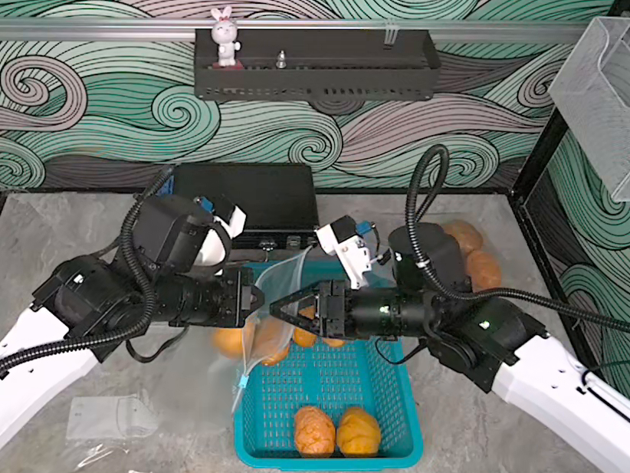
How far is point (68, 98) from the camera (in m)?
1.11
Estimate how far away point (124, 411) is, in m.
0.91
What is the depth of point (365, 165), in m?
1.23
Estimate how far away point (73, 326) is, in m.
0.45
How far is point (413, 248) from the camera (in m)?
0.55
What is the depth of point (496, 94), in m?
1.10
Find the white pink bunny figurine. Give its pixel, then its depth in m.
(224, 31), 0.905 m
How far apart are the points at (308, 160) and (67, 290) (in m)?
0.84
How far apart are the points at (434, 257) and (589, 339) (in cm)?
71.1
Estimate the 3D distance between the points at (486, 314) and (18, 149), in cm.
99.6
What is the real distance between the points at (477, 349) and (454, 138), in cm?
75.4
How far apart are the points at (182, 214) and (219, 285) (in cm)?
12.4
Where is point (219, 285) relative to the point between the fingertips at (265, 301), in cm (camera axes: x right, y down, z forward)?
-5.5, -2.7, -8.8
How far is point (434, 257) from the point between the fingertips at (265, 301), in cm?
21.8
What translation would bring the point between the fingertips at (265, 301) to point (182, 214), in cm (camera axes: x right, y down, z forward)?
-8.6, -10.0, -18.3
